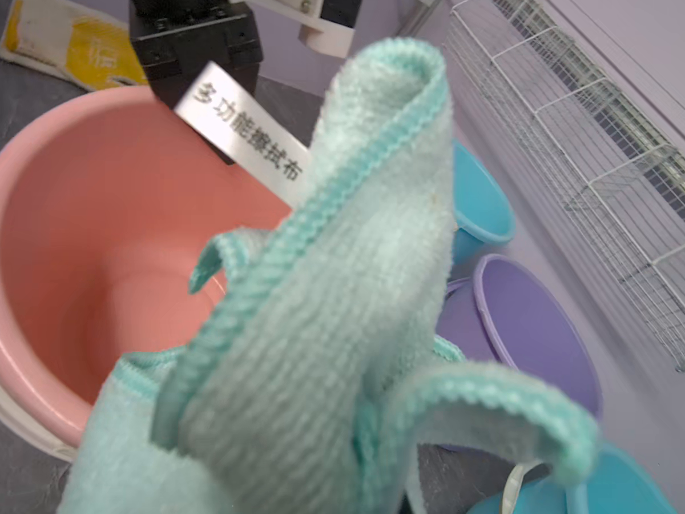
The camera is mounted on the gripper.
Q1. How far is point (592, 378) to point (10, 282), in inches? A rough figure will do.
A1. 22 in or so.

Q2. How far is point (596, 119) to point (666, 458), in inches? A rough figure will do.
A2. 18 in or so.

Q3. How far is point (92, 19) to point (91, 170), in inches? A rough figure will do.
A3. 17 in or so.

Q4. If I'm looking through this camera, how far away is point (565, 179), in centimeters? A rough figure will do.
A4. 57 cm from the camera.

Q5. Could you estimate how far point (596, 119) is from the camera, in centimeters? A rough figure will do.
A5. Point (596, 119) sits about 59 cm away.

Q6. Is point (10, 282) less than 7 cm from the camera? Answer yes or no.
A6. No.

